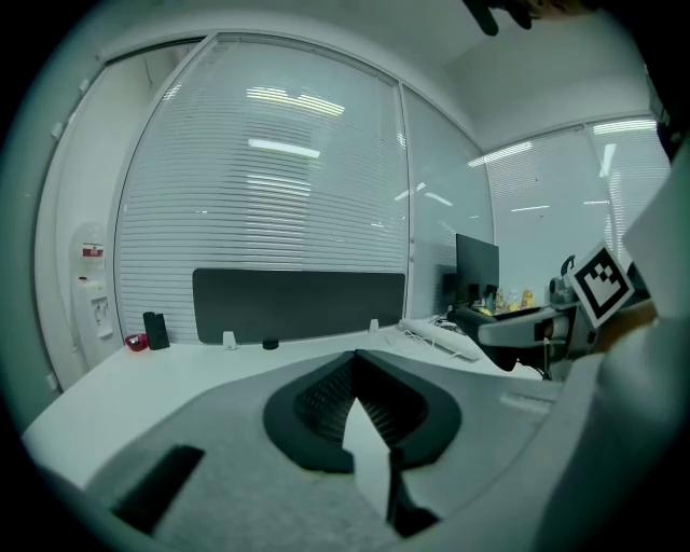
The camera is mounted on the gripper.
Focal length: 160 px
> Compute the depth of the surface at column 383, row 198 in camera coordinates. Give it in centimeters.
about 68.0 cm
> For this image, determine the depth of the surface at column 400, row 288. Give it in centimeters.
about 69.7 cm
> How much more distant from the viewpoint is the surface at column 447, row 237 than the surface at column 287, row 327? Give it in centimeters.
about 38.9 cm
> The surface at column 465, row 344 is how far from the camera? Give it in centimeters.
about 42.6 cm
